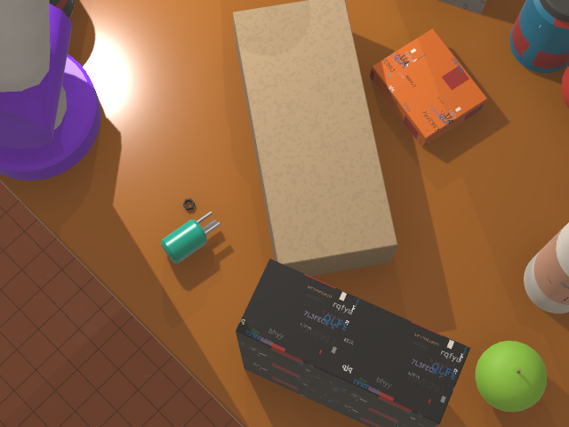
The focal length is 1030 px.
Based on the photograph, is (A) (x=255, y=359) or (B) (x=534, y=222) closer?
(A) (x=255, y=359)

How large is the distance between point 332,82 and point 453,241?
18.7 centimetres

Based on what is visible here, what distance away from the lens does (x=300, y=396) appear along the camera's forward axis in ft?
3.016

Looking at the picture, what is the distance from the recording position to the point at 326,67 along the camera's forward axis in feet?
3.071

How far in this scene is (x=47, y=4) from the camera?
748 mm

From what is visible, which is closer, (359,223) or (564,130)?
(359,223)

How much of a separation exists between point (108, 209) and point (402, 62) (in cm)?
31.1

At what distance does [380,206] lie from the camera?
0.899 m

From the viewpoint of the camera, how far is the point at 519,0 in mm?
1030

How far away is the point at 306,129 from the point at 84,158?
0.220 m

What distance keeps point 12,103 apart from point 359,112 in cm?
30.2

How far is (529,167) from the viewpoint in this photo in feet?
3.218

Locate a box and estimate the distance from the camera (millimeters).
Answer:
(347, 351), 727 millimeters

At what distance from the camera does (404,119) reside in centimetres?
98.6

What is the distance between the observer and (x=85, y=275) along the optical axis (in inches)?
64.90

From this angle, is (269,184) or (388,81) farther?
(388,81)

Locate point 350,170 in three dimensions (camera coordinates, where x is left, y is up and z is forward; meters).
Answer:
(-0.058, 0.038, 0.909)

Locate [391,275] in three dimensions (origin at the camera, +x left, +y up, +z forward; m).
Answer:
(-0.099, -0.057, 0.951)
